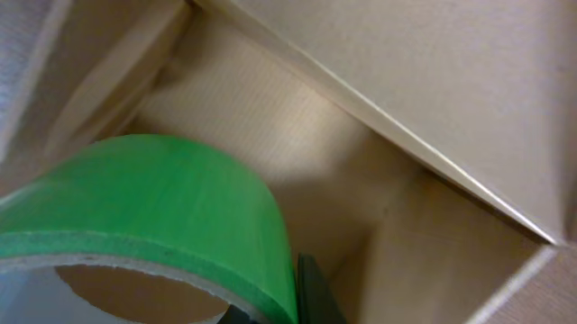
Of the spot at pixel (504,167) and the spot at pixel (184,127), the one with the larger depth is the spot at pixel (184,127).
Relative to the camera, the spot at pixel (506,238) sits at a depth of 13cm.
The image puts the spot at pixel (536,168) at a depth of 12cm.
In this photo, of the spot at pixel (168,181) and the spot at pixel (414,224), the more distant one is the spot at pixel (414,224).
